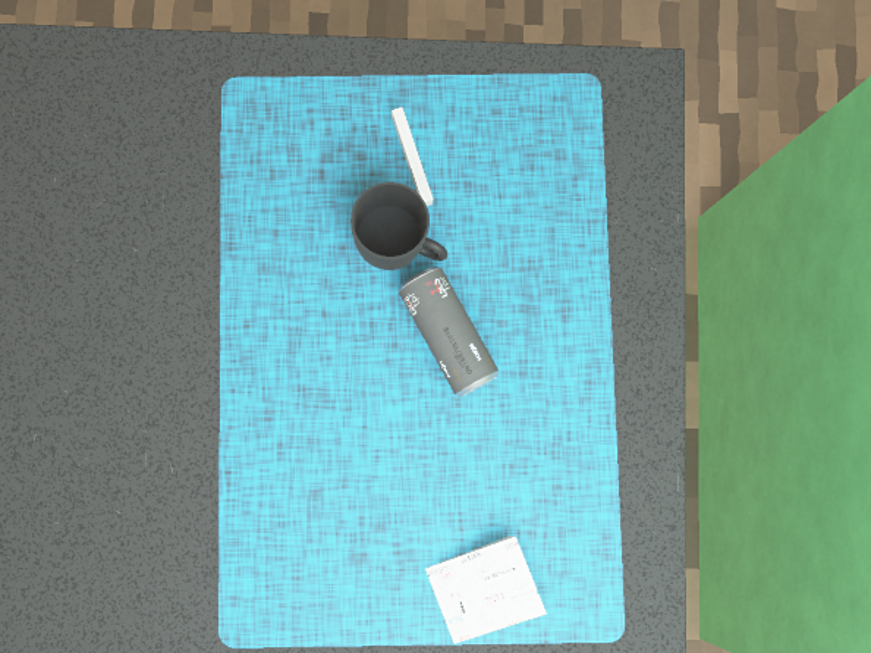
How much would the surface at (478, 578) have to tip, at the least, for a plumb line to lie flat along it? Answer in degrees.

68

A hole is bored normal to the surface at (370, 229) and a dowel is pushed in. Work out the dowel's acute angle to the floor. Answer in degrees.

90

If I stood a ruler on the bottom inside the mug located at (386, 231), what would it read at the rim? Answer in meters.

0.069

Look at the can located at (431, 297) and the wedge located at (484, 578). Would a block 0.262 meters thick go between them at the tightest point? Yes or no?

no

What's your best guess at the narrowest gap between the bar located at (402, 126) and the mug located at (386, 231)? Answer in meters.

0.011

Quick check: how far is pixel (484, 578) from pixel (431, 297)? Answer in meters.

0.298

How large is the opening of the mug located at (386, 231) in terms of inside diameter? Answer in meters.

0.077

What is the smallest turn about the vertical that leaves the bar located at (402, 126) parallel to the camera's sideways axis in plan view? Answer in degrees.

72

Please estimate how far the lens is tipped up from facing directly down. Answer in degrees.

10

